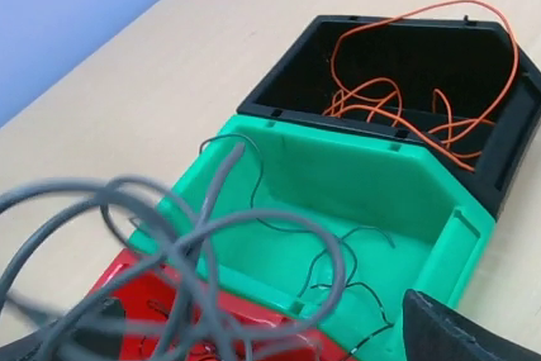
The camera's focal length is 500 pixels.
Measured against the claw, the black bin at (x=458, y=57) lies right.
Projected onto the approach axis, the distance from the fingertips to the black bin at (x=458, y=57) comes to 24 centimeters.
